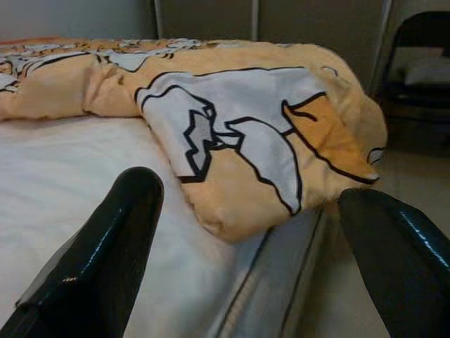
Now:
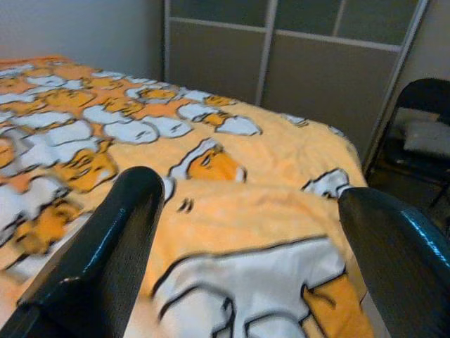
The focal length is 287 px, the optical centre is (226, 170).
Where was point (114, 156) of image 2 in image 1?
hidden
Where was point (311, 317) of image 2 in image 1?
[294, 130]
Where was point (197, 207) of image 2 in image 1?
[179, 55]
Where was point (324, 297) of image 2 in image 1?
[305, 116]
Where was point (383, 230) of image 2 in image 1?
on the gripper
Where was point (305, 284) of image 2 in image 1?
[285, 103]
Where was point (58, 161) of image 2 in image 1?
hidden
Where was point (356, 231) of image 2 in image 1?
on the gripper
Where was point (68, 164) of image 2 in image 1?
hidden
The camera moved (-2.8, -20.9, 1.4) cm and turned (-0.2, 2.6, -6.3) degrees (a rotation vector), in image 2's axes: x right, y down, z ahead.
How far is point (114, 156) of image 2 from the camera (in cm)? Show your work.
Same point in image 1: hidden, so can't triangulate
Depth by eye ≈ 53.4 cm
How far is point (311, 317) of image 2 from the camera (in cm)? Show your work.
Same point in image 1: (294, 130)
Lens distortion: small
With the camera's turn undone = (294, 130) rotated by (0.2, -2.6, 6.3) degrees = (284, 136)
Parallax in y = 136 - 317 = -181 px
Pixels from centre = 136 - 170 = -34 px
Depth = (focal length * move down - pixels from centre * move ahead) / parallax = (287 * (-20.9) - (-34) * 1.4) / (-181) = (-5998.3 - (-47.6)) / (-181) = -5950.7 / (-181) = 32.9 cm
